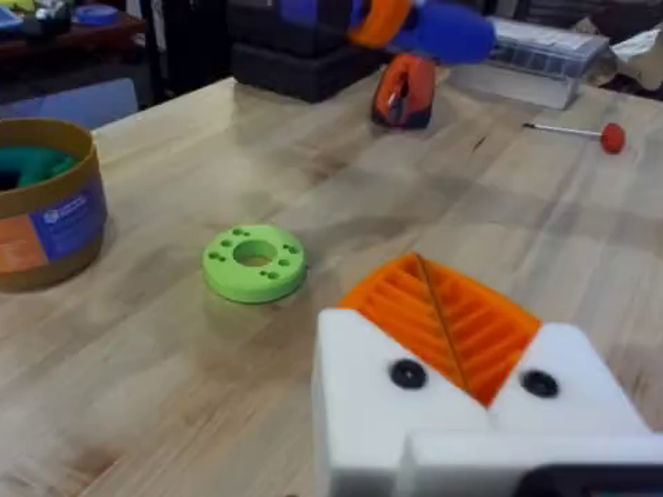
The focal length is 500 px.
Work out how far the spot at pixel 529,95 is from the camera's viewpoint. Give it in cm. Return JSON.
=> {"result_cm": 80.0}
Can you tell me which is farther away, the bucket @ 7,200 or the disc @ 254,262? Return JSON.
=> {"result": "disc"}
Tell me the distance from the camera to the screwdriver @ 438,32. Give it in cm. Return JSON.
=> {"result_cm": 38.0}
is the spot at pixel 44,21 nearer to camera compared to the spot at pixel 169,370
Return JSON.
=> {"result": false}
How far does the camera sit from the spot at pixel 214,384 in cm? Return JSON.
=> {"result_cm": 34.2}
Out of the spot at pixel 39,72 and the spot at pixel 107,470, which is closer in? Return JSON.
=> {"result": "spot at pixel 107,470"}
Is it more than 90 cm from the camera to the spot at pixel 0,101? Return JSON.
=> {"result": true}
